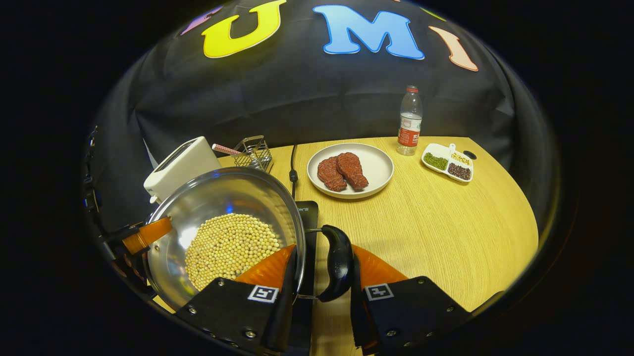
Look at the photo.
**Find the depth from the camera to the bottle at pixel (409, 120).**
13.3 inches

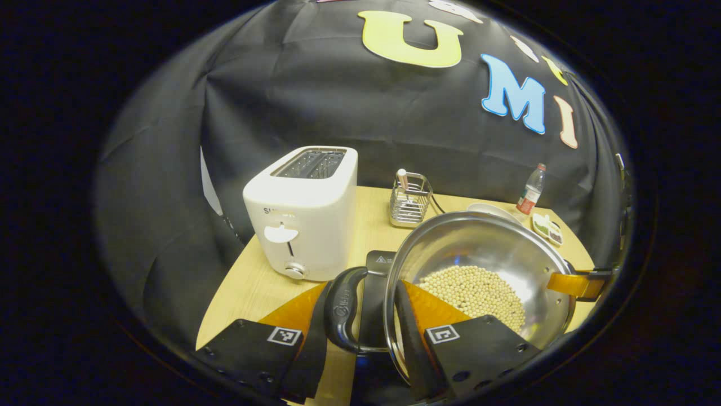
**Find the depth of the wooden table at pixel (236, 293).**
8.6 inches

